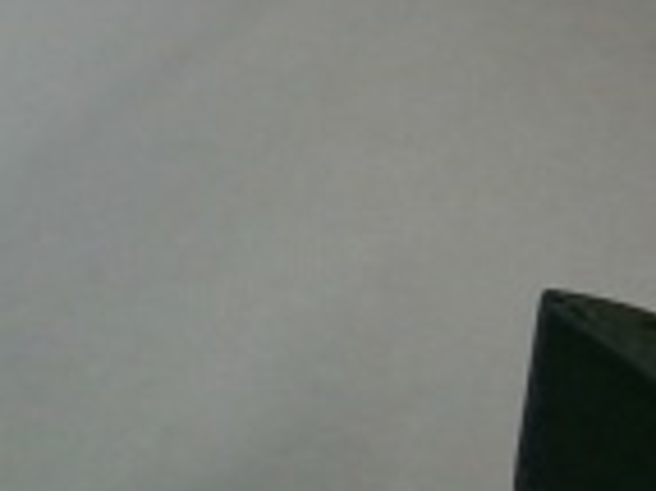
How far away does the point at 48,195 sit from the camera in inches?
6.95

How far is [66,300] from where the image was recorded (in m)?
0.165

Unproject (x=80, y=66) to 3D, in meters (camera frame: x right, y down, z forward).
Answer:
(-0.049, -0.036, 0.193)

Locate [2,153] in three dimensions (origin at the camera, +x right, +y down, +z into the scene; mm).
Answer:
(-61, -18, 181)

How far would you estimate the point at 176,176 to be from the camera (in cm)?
18.0

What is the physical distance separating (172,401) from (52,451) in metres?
0.021

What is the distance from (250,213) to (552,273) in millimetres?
50

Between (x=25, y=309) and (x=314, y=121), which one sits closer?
(x=25, y=309)

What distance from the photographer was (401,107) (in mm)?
192

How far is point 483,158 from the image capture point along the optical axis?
187mm

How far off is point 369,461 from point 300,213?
0.151ft

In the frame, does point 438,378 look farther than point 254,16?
No

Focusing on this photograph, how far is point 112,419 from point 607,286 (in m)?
0.083

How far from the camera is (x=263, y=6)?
0.203m

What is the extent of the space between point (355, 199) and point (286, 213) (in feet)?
0.040

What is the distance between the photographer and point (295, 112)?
0.623 feet

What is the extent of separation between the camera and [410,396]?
0.162m

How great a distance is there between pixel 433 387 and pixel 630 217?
0.153ft

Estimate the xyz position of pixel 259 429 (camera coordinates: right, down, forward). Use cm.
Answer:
(-1.1, 2.9, 15.6)

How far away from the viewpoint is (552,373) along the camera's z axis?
97 millimetres
